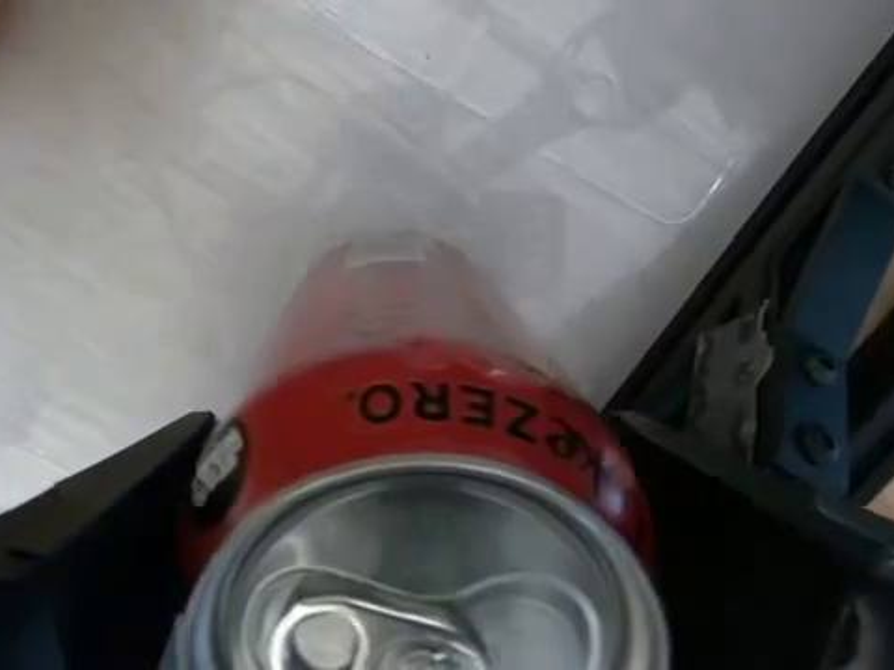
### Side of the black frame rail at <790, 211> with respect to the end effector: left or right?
right

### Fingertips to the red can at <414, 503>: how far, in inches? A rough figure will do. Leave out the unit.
2

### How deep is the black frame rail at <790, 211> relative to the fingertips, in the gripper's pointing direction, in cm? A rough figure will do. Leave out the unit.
7

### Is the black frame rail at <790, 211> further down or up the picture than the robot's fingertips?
up

